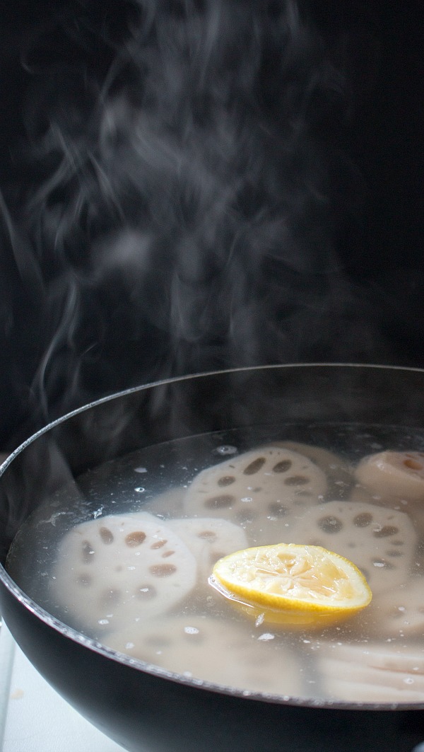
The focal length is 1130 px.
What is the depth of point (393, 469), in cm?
52.9
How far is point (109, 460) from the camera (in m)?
0.566
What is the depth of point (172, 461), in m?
0.564
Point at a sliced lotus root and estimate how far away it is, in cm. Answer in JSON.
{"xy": [213, 653], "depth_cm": 40.0}
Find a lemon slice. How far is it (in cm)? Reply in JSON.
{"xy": [292, 583], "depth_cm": 42.1}
